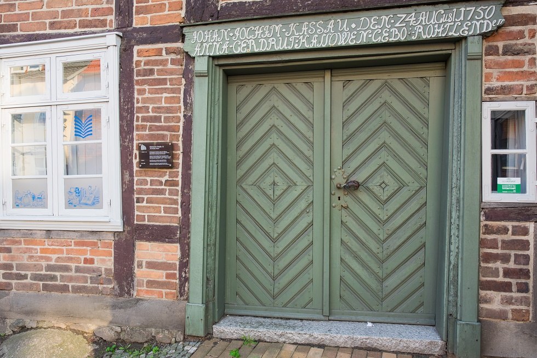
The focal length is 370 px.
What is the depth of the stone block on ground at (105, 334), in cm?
355.5
